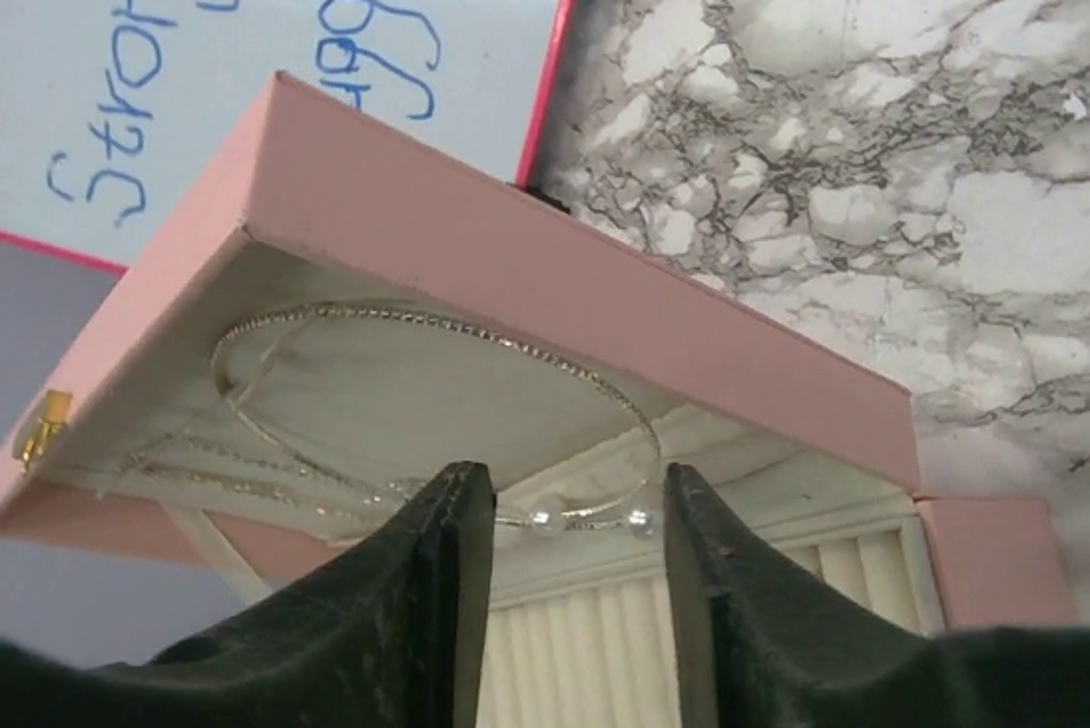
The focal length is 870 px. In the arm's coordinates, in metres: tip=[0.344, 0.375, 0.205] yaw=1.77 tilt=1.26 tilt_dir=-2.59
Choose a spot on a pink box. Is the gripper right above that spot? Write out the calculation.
Pink box: at (335, 214)
Spot straight below the gripper: (896, 512)
Offset right in the image ≈ 0.003 m
Offset up in the image ≈ 0.035 m
Image right, in the arm's axes = (cos(yaw), sin(yaw)) = (cos(1.77), sin(1.77)) = (-0.198, 0.980)
Image up, in the arm's axes = (-sin(yaw), cos(yaw)) = (-0.980, -0.198)
Move = offset right · image right + offset up · image up = 0.003 · (-0.198, 0.980) + 0.035 · (-0.980, -0.198) = (-0.035, -0.004) m
Goal = tip + move = (0.344, 0.375) + (-0.035, -0.004) = (0.309, 0.371) m
Distance to move = √((-0.035)² + (-0.004)²) = 0.035 m
Lined up (within 0.02 m)? 0.035 ≥ 0.02, so no
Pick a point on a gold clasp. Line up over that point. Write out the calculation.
Gold clasp: at (46, 419)
Spot straight below the gripper: (896, 512)
Offset right in the image ≈ -0.096 m
Offset up in the image ≈ 0.017 m
Image right, in the arm's axes = (cos(yaw), sin(yaw)) = (cos(1.77), sin(1.77)) = (-0.198, 0.980)
Image up, in the arm's axes = (-sin(yaw), cos(yaw)) = (-0.980, -0.198)
Move = offset right · image right + offset up · image up = -0.096 · (-0.198, 0.980) + 0.017 · (-0.980, -0.198) = (0.002, -0.097) m
Goal = tip + move = (0.344, 0.375) + (0.002, -0.097) = (0.346, 0.278) m
Distance to move = √(0.002² + (-0.097)²) = 0.097 m
Lined up already (within 0.02 m)? 0.097 ≥ 0.02, so no
